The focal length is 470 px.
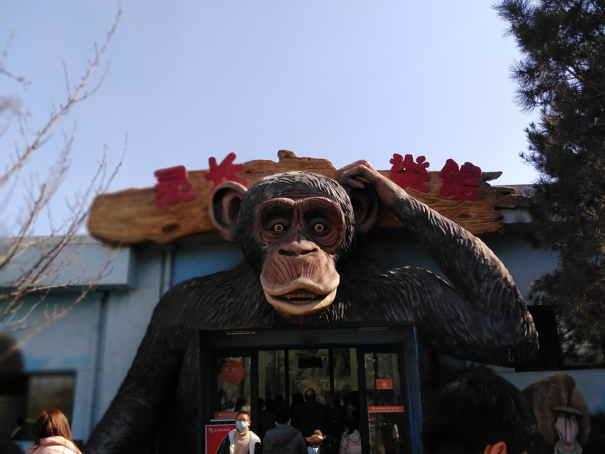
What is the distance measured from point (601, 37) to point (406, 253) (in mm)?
2626

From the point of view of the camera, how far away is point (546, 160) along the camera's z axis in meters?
3.88

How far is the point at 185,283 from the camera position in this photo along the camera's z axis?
4.95m

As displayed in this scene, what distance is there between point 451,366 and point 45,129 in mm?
4201

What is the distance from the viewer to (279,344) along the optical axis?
5.27 meters

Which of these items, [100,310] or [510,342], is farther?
[100,310]

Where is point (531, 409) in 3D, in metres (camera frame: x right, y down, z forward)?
(0.68, 0.54, 1.41)

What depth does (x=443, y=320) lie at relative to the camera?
172 inches

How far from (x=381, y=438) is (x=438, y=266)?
1.94 metres

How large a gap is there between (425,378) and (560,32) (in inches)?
124

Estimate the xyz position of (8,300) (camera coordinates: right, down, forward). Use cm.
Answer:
(-198, 49, 320)

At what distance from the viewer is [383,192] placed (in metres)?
4.64

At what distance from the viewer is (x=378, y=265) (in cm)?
480

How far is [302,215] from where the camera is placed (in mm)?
4160

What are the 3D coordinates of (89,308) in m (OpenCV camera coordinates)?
(-2.35, 0.90, 5.23)

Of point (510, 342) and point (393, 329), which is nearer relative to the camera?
point (510, 342)

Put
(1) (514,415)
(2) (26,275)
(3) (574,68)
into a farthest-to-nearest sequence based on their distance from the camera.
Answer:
1. (3) (574,68)
2. (2) (26,275)
3. (1) (514,415)

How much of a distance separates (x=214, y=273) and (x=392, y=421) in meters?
2.46

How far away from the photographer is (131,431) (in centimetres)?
439

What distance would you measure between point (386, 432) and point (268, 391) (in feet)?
4.96

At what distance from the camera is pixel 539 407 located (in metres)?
4.50

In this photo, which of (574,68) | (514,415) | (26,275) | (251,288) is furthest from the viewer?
(251,288)

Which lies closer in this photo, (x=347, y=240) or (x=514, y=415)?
(x=514, y=415)
